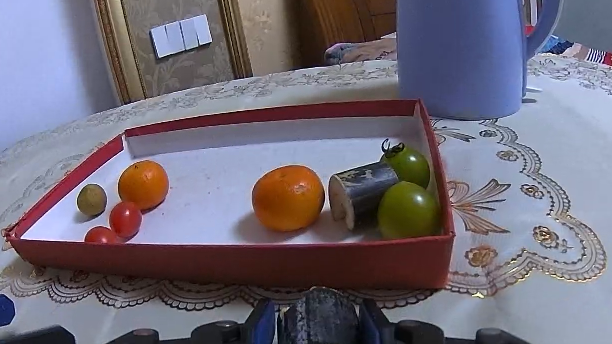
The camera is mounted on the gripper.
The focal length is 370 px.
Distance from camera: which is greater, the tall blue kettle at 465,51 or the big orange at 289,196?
The tall blue kettle is farther.
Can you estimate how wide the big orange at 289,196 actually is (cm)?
The big orange at 289,196: about 4.3 cm.
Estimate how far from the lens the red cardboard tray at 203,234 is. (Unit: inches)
Somewhere near 9.5 in.
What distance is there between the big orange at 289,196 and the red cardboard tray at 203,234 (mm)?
Looks like 72 mm.
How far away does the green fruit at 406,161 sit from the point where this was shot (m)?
The depth is 0.218 m.
